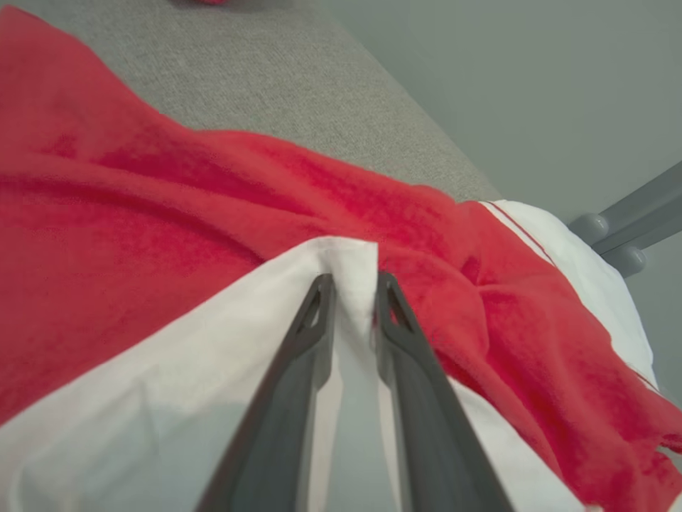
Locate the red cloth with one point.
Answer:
(99, 212)

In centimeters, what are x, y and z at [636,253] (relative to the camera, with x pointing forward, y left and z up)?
(44.1, -38.0, 0.3)

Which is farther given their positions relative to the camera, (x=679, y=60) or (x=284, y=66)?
(x=679, y=60)

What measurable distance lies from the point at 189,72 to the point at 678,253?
543mm

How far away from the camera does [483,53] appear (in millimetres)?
455

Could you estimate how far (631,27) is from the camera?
0.34 m

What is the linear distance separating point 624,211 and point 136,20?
52.8 centimetres

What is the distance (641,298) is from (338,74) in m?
0.51

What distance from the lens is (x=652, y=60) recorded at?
1.113ft

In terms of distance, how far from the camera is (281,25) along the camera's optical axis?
0.21m

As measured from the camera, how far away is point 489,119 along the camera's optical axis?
49.0 cm

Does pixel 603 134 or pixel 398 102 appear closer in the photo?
pixel 398 102

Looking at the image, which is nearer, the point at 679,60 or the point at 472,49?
the point at 679,60

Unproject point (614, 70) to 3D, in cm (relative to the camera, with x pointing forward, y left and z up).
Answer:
(36.6, -29.6, 20.1)

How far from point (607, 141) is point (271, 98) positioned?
41.8 centimetres

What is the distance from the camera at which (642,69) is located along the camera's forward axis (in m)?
0.35

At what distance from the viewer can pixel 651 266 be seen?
43.7 cm

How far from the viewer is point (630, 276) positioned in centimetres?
46.3
